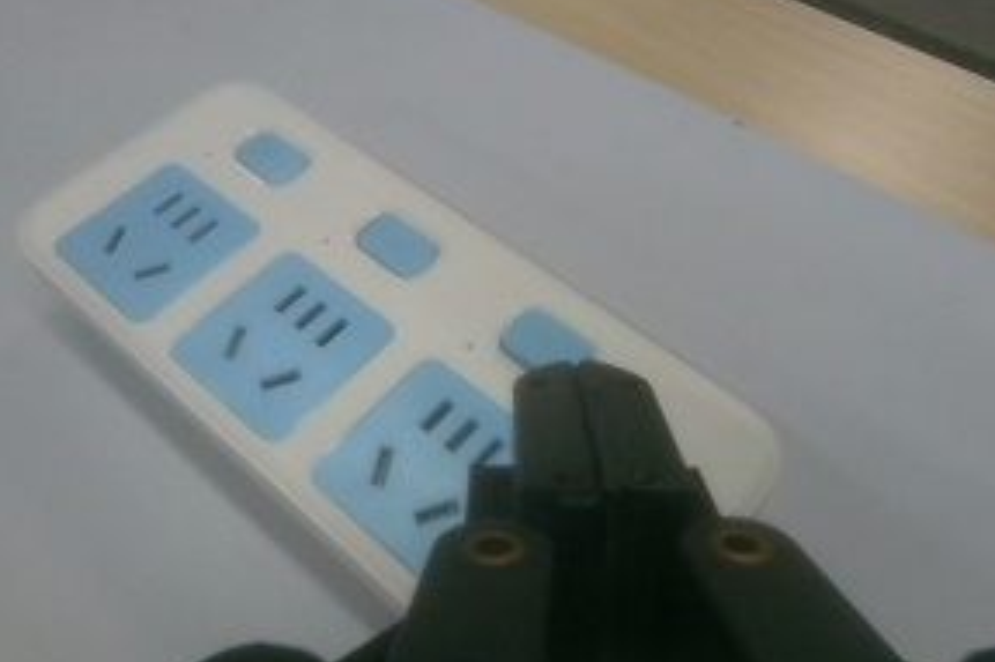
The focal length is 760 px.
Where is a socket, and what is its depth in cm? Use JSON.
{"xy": [407, 455], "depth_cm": 14.2}
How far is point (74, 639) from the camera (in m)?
0.154
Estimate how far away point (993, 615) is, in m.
0.156
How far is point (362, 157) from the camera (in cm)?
18.1
